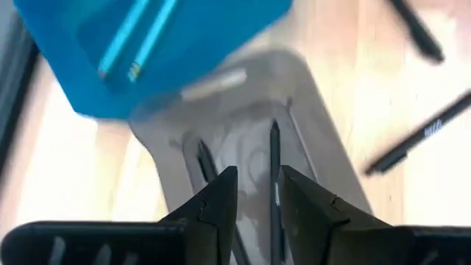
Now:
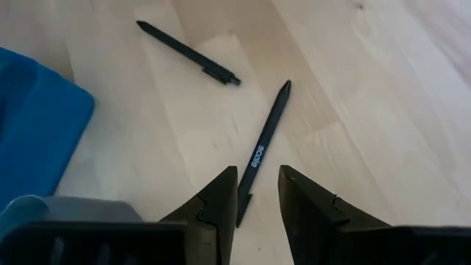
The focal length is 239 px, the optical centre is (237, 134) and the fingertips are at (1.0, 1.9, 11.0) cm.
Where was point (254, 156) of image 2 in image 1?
[428, 126]
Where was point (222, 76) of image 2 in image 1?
[427, 48]
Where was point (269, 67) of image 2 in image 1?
out of view
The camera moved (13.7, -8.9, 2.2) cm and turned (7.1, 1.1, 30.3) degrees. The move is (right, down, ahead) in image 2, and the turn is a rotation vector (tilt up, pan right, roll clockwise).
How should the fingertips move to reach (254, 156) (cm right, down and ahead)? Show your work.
Same point in image 1: (428, 126)
Lens distortion: small
Without the rotation = (428, 126) rotated by (-7.1, -1.1, -30.3) degrees = (395, 63)
Disparity in x = 395 - 254 = 141 px
Pixels from centre = 395 - 237 = 158 px
Depth = (focal length × move right - pixels from centre × move ahead) / disparity = (239 × 13.7 - 158 × 2.2) / 141 = (3274.3 - 347.6) / 141 = 2926.7 / 141 = 20.8 cm
Right of the camera = (x - centre x) × depth / focal length = (254 - 237) × 20.8 / 239 = 1.5 cm
Down from the camera = (y - centre y) × depth / focal length = (156 - 134) × 20.8 / 239 = 1.9 cm
From the fingertips = (right, down, depth) - fingertips = (1.5, 1.9, 20.8) - (1.0, 1.9, 11.0) = (0.5, 0.0, 9.8) cm
Between the fingers? no
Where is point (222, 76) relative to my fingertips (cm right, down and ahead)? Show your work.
Same point in image 1: (427, 48)
Lens distortion: small
Without the rotation = (427, 48) rotated by (-7.1, -1.1, -30.3) degrees = (353, 4)
Disparity in x = 353 - 222 = 131 px
Pixels from centre = 353 - 237 = 116 px
Depth = (focal length × move right - pixels from centre × move ahead) / disparity = (239 × 13.7 - 116 × 2.2) / 131 = (3274.3 - 255.2) / 131 = 3019.1 / 131 = 23.0 cm
Right of the camera = (x - centre x) × depth / focal length = (222 - 237) × 23.0 / 239 = -1.4 cm
Down from the camera = (y - centre y) × depth / focal length = (76 - 134) × 23.0 / 239 = -5.6 cm
From the fingertips = (right, down, depth) - fingertips = (-1.4, -5.6, 23.0) - (1.0, 1.9, 11.0) = (-2.4, -7.5, 12.0) cm
Between the fingers? no
